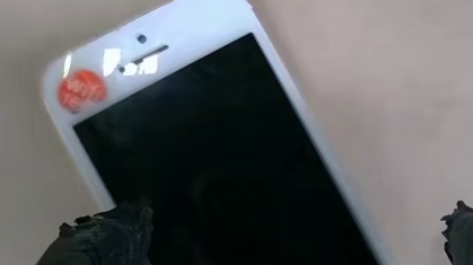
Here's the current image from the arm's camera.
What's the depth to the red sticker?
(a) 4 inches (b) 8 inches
(a)
